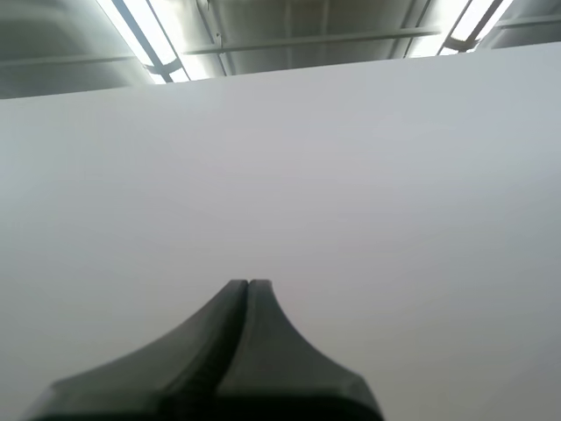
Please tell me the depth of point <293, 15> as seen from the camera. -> ~2393 millimetres
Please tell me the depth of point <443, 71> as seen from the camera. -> ~553 millimetres
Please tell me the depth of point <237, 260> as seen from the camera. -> ~494 millimetres
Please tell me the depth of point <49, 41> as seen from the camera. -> ~2454 millimetres
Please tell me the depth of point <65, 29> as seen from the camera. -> ~2364 millimetres
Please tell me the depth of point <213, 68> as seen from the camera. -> ~3030 millimetres
